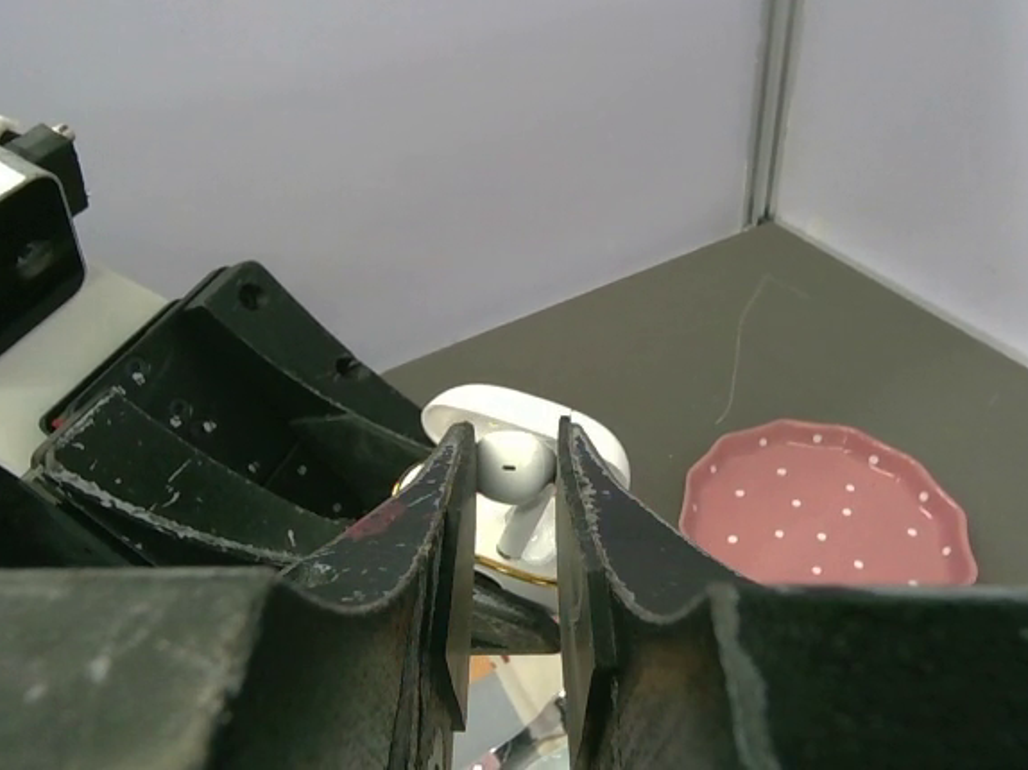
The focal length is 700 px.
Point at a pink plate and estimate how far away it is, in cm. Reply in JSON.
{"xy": [799, 502], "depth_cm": 52.5}
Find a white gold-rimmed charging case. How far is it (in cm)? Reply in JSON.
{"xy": [489, 407], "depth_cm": 16.6}
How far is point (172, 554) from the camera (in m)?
0.162
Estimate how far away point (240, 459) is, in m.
0.191
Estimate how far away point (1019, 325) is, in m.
0.655
